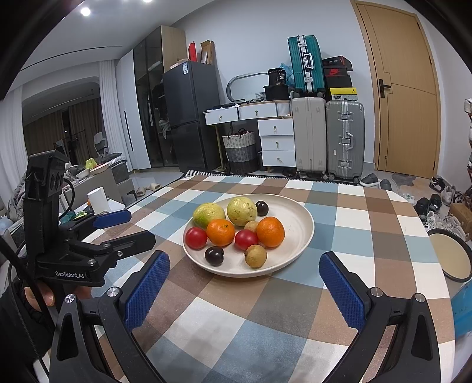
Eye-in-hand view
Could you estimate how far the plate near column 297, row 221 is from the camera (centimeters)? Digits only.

30.3

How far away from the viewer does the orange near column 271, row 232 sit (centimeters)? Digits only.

24.7

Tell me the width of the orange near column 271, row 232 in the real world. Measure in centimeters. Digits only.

3.8

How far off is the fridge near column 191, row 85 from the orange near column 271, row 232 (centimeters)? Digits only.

214.7

